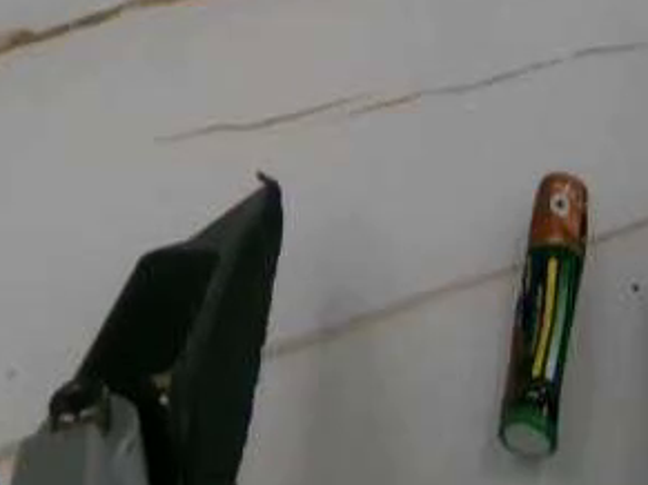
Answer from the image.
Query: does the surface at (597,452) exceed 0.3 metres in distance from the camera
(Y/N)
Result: N
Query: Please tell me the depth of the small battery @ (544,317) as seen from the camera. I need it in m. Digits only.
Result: 0.126
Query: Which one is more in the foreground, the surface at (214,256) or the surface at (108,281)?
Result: surface at (214,256)
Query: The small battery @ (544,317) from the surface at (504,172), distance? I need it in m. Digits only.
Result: 0.034
